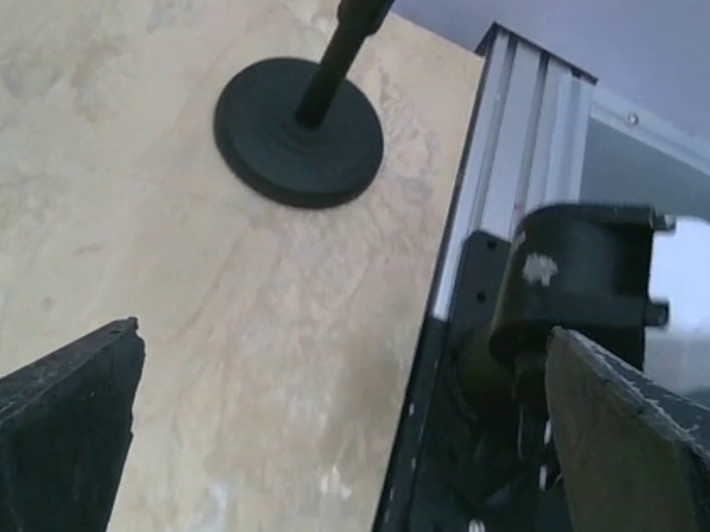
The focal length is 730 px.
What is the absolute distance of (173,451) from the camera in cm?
35.8

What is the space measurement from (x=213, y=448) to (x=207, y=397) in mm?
26

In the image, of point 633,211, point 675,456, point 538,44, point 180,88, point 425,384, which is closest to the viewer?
point 675,456

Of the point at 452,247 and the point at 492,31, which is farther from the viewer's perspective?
the point at 492,31

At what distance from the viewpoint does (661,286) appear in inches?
11.39

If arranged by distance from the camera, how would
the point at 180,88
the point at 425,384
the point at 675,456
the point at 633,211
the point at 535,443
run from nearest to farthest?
the point at 675,456, the point at 633,211, the point at 535,443, the point at 425,384, the point at 180,88

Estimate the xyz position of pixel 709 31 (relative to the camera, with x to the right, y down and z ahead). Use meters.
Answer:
(0.269, -0.178, 0.530)

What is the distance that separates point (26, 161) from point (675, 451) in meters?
0.387

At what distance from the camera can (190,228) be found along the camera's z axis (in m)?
0.413

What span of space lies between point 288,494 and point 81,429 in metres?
0.263

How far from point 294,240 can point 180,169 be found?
79 mm

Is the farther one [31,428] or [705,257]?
[705,257]

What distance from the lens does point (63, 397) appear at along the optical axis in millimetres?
112

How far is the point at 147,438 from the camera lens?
0.357m

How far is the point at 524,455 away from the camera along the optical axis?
1.262 ft

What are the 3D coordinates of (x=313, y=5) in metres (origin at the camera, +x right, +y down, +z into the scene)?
(-0.030, -0.191, 0.525)

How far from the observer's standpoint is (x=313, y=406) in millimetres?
392

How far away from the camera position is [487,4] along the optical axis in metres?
0.563

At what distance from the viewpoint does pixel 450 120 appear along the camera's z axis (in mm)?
521

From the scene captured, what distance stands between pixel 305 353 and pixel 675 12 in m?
0.378

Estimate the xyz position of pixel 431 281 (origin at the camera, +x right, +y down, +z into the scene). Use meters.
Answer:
(0.048, 0.009, 0.455)

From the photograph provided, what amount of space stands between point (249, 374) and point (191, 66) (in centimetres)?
20.5

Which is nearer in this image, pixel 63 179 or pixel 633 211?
pixel 633 211
